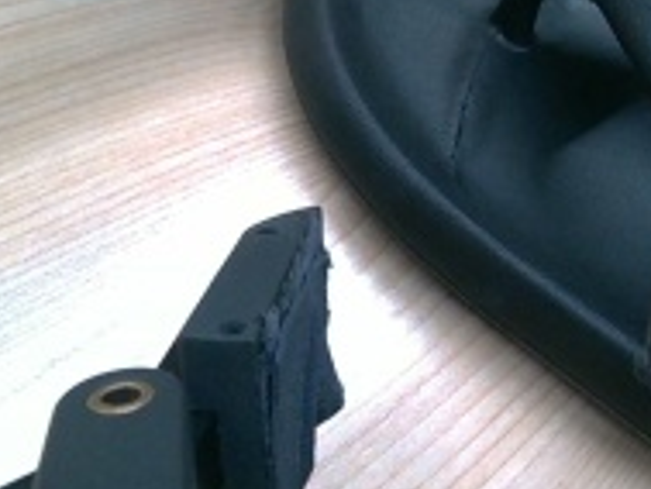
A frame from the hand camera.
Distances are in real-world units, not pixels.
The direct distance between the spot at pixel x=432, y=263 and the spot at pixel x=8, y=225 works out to 0.090 meters.
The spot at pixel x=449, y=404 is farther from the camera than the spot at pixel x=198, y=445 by 0.090 meters.
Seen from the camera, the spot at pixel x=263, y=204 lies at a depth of 0.178 meters.
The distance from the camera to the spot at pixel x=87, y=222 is 0.168 meters.
